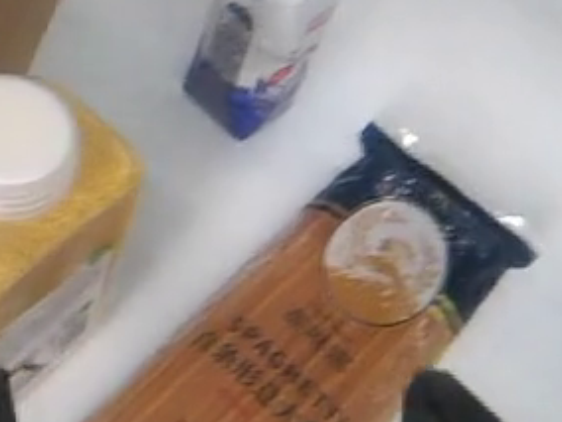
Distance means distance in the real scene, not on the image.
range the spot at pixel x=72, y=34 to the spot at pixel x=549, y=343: 27.8 cm
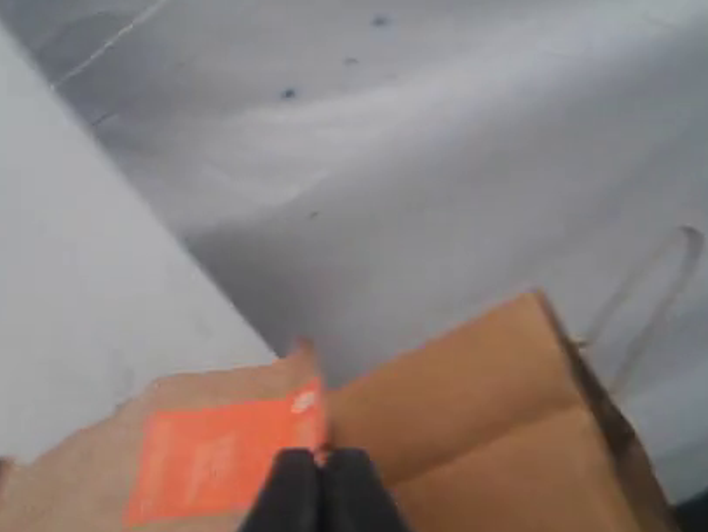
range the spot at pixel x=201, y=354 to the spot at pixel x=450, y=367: 34.0 cm
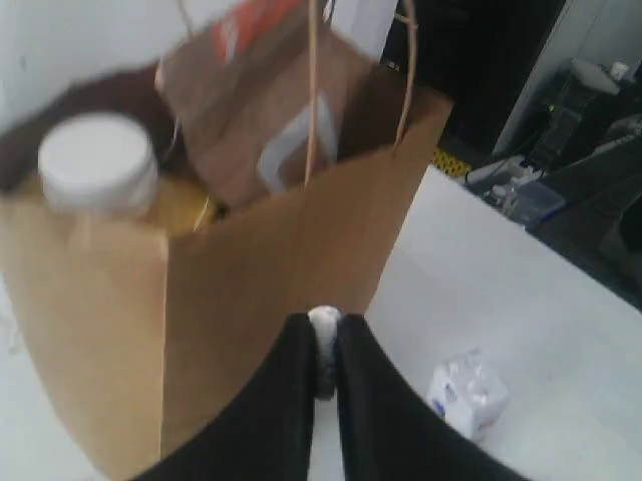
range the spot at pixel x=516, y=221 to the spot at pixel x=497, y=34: 93.4 cm
